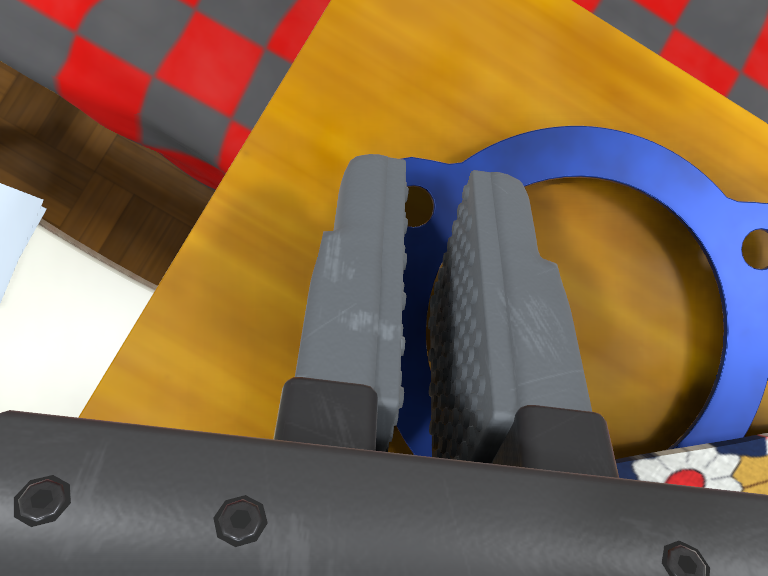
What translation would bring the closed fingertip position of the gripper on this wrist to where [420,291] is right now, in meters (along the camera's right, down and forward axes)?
(0.001, 0.010, 0.009)

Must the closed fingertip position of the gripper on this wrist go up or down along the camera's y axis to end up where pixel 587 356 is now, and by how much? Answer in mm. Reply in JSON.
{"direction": "down", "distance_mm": 25}

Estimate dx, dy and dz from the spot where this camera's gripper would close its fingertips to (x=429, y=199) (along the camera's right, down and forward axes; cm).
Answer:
(0.3, -1.0, 1.8)

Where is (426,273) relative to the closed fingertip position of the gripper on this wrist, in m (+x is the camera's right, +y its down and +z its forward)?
(0.002, 0.006, 0.009)

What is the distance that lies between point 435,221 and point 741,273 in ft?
0.227

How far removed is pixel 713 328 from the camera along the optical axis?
0.504 ft

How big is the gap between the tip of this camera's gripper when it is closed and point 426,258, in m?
0.010

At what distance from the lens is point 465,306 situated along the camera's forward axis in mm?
104

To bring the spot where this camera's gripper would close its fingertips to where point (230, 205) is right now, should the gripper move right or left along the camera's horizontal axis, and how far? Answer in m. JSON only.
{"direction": "left", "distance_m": 0.041}

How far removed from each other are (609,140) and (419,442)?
0.252ft

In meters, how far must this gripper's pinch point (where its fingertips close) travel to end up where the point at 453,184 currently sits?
0.017

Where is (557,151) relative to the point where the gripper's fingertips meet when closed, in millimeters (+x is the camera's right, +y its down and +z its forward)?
(30, -20, 11)

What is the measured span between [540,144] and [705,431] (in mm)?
73

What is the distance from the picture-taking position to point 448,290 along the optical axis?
0.123 m

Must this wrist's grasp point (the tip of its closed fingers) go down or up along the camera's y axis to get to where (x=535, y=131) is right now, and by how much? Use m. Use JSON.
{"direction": "up", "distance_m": 0.024}

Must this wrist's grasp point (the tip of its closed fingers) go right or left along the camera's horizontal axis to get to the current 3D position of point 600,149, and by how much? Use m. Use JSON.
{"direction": "right", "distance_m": 0.040}

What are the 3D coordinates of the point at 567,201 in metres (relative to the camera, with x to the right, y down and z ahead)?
(0.042, -0.020, 0.151)

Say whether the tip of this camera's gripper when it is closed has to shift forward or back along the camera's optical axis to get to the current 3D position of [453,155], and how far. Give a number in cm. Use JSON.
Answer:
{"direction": "forward", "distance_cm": 1.9}

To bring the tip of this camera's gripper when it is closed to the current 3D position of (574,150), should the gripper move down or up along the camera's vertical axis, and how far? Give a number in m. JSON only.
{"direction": "up", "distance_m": 0.020}

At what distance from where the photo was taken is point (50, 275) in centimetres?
49.3
